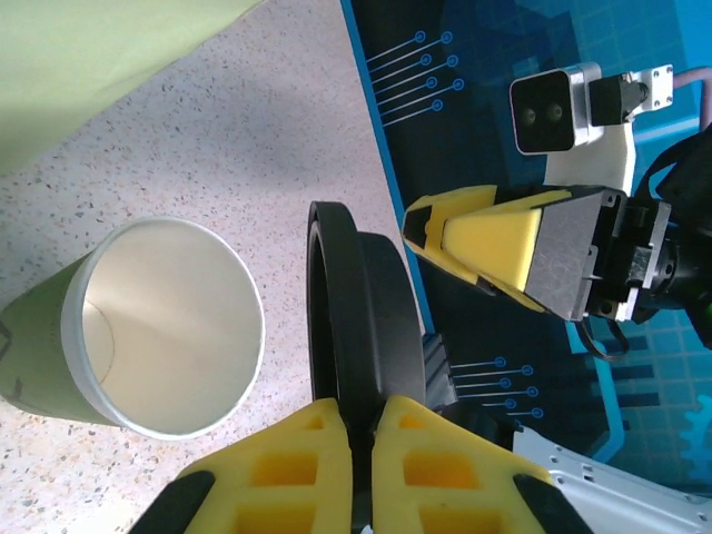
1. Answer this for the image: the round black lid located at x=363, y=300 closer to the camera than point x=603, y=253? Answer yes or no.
yes
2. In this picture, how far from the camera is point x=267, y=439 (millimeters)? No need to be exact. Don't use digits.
seventy-two millimetres
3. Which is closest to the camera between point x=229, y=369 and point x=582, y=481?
point x=229, y=369
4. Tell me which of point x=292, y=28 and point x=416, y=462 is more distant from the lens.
point x=292, y=28
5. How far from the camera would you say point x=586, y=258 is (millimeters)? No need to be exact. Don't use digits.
one hundred ninety-two millimetres
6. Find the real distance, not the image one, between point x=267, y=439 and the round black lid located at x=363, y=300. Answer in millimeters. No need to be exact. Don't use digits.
thirty-two millimetres
